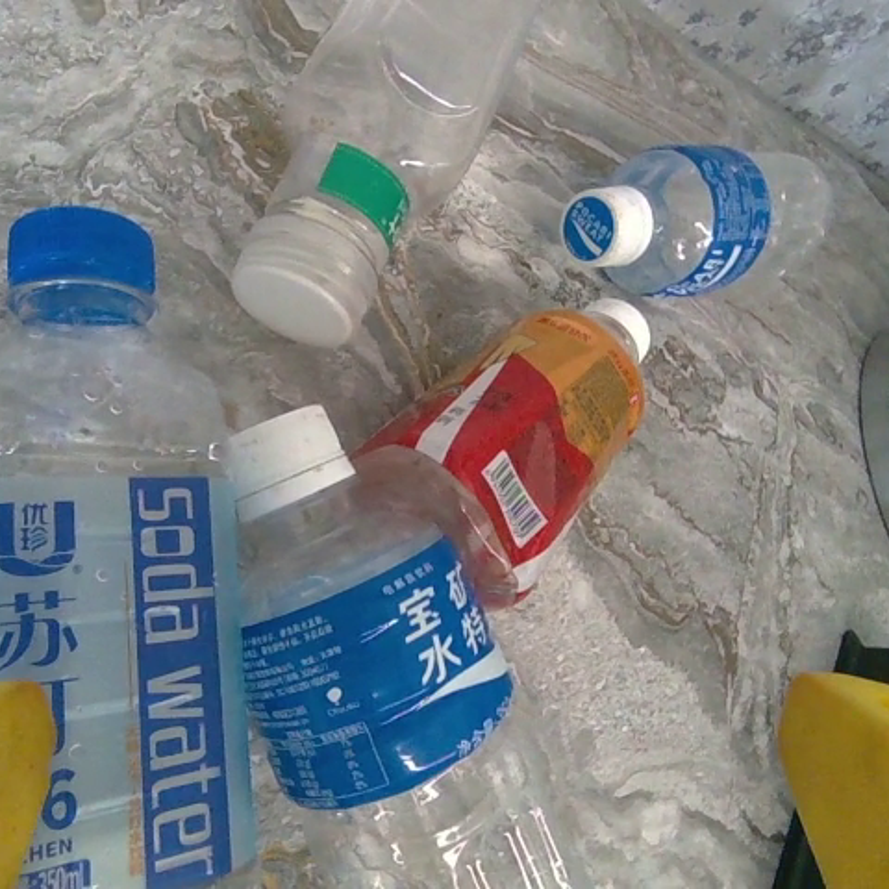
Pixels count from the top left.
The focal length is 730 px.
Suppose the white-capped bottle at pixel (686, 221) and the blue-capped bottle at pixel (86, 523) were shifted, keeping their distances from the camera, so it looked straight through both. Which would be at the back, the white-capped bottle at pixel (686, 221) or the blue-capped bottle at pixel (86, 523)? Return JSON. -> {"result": "the white-capped bottle"}
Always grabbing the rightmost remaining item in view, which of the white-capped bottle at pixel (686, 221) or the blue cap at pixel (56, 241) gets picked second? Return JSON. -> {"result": "the blue cap"}
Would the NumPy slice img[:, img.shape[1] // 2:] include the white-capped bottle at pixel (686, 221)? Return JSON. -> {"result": "yes"}
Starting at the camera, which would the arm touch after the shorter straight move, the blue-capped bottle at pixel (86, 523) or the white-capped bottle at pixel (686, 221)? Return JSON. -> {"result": "the blue-capped bottle"}
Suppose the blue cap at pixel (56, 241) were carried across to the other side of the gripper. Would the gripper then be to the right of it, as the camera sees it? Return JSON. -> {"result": "no"}
